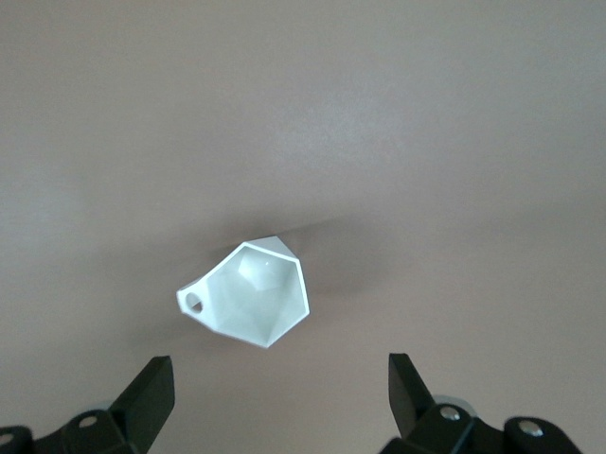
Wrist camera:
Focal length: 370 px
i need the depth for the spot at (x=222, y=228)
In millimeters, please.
Around 371 millimeters.
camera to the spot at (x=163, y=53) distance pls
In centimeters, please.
Around 34.5 centimeters.
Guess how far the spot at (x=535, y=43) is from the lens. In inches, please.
Around 13.6 inches.
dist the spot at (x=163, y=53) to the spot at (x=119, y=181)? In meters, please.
Around 0.131 meters.
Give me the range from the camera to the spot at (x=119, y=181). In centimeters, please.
Around 36.4 centimeters.
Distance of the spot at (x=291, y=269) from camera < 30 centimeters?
No.
